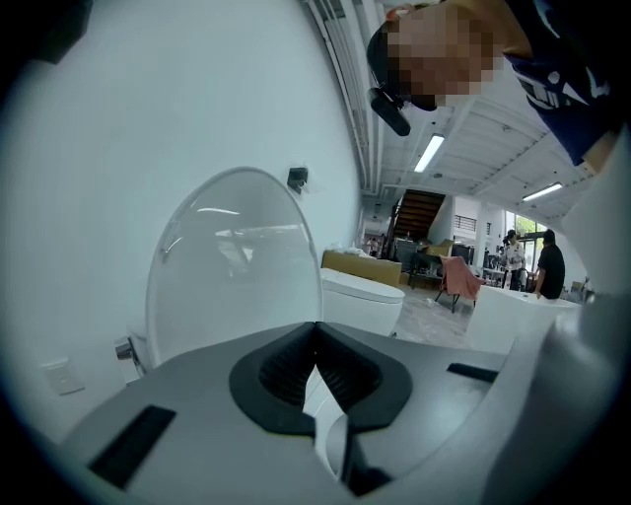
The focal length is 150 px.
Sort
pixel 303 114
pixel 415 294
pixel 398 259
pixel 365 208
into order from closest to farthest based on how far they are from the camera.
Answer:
pixel 303 114 < pixel 415 294 < pixel 398 259 < pixel 365 208

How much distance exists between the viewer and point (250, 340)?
73mm

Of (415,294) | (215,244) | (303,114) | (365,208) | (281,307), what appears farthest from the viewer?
(365,208)

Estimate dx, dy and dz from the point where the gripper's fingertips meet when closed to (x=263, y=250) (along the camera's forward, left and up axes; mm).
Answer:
(145, 98, 54)

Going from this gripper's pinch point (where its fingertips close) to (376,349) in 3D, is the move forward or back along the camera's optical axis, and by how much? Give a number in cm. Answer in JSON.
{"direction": "back", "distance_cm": 4.5}

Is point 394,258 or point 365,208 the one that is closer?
point 394,258

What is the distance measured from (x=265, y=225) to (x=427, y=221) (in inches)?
213.68

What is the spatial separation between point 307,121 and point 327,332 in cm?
126.8

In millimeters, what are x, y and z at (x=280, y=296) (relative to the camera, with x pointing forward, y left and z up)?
(292, 69, -94)

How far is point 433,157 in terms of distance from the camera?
90.90 inches

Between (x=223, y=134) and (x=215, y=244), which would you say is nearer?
(x=215, y=244)

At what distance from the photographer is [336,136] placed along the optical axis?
1.506 metres

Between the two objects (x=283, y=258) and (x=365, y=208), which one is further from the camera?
(x=365, y=208)

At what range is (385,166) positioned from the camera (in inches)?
131.48

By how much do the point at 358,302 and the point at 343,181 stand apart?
1.766m

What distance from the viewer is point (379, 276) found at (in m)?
1.415

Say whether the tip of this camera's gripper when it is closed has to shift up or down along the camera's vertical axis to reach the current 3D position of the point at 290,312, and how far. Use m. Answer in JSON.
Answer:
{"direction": "down", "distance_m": 0.083}

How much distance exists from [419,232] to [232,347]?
17.900ft

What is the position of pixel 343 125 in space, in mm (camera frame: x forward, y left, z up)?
(1690, -403, 1730)

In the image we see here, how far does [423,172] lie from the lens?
2.987 metres

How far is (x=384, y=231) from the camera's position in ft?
14.440

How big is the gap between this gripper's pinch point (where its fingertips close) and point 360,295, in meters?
0.869

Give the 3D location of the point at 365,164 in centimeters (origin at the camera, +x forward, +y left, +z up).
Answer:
(301.7, -115.4, 196.2)

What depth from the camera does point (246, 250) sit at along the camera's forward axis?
22.0 centimetres

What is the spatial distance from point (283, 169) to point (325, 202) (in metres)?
0.791

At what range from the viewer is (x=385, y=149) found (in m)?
2.740

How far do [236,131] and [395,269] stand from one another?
1.587 metres
